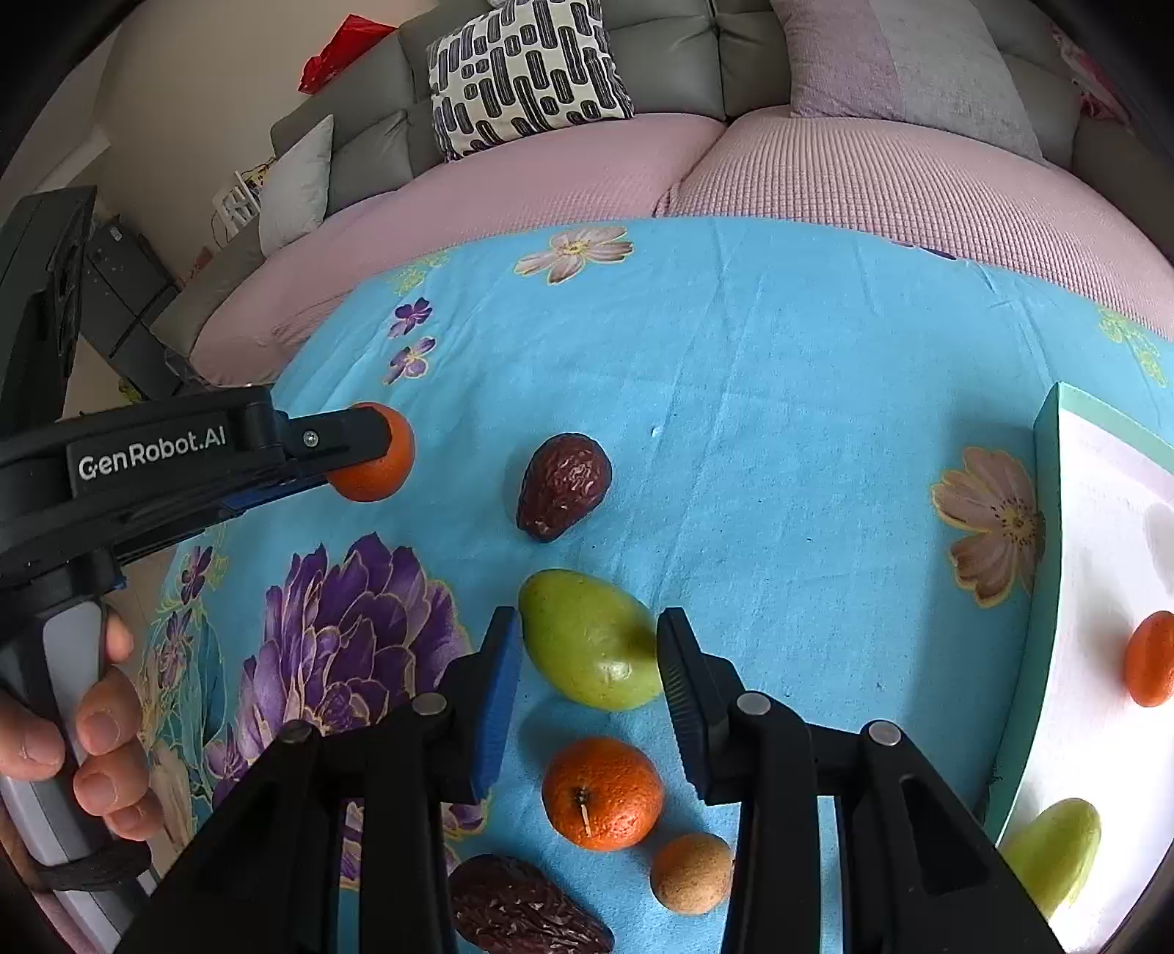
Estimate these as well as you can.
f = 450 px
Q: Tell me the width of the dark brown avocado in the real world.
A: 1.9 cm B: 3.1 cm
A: B: 3.1 cm
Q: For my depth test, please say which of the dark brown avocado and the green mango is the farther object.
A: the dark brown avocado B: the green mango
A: A: the dark brown avocado
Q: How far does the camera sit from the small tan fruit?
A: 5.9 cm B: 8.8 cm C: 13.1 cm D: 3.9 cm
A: B: 8.8 cm
